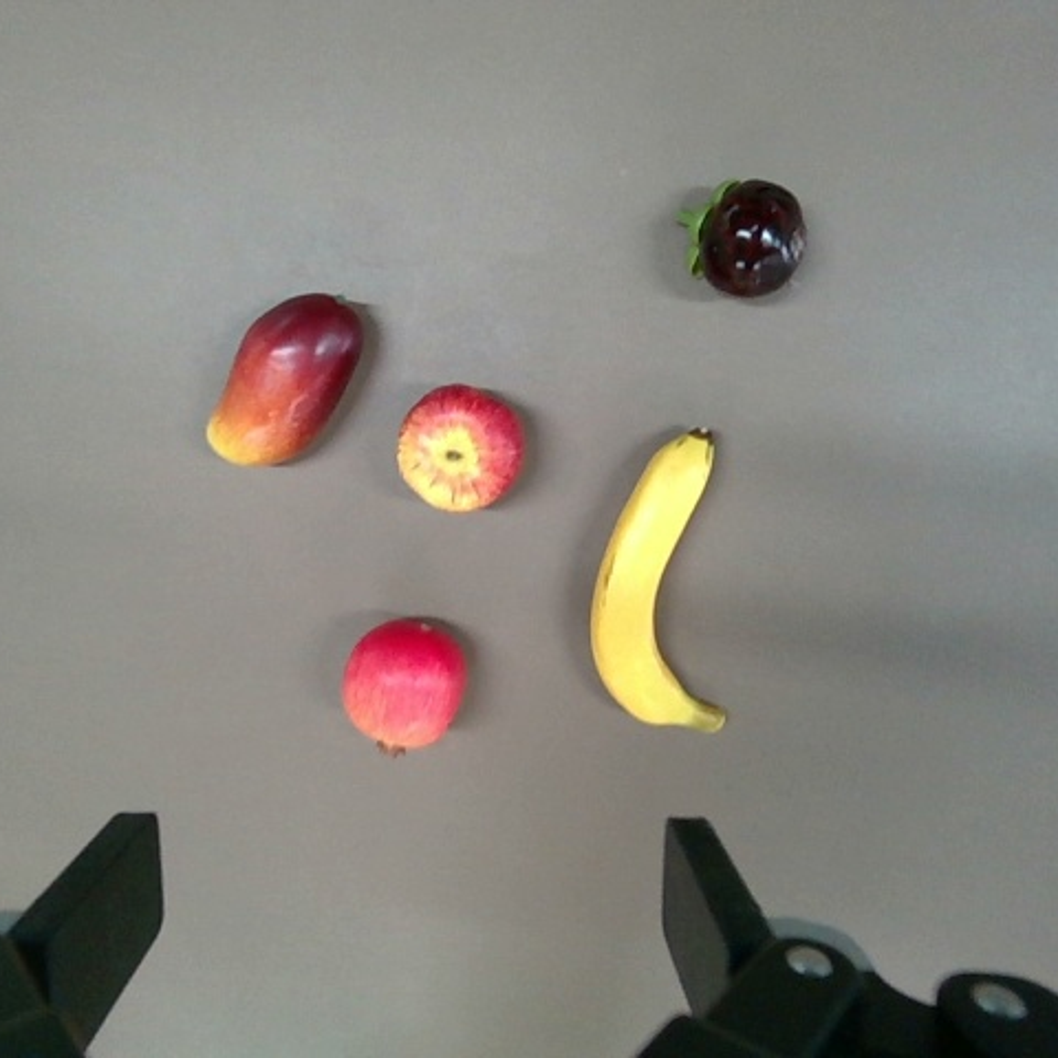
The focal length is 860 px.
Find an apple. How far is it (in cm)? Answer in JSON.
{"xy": [461, 439], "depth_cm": 48.3}
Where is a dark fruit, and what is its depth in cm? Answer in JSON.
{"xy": [750, 232], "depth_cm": 45.2}
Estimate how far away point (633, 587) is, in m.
0.514
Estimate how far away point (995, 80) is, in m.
0.467
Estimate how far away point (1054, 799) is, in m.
0.537
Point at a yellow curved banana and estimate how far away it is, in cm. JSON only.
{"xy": [638, 677], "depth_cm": 52.7}
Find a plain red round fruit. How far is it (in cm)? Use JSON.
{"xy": [406, 671], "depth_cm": 51.5}
